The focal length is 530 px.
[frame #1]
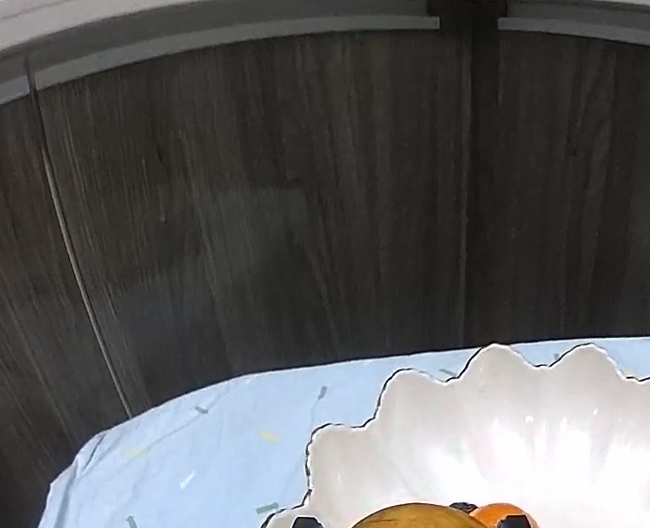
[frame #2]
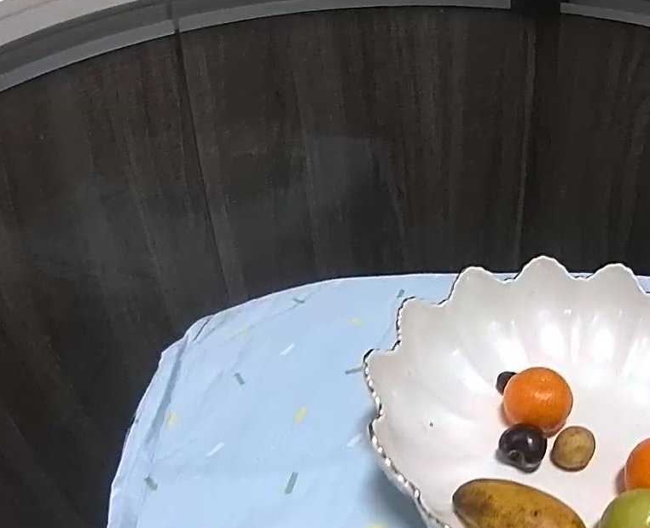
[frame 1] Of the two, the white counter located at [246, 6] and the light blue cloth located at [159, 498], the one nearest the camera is the light blue cloth.
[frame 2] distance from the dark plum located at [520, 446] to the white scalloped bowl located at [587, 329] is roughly 13.5 cm
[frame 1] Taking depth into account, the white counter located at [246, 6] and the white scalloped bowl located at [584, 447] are 41.5 cm apart.
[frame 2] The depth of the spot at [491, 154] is 65.8 cm.
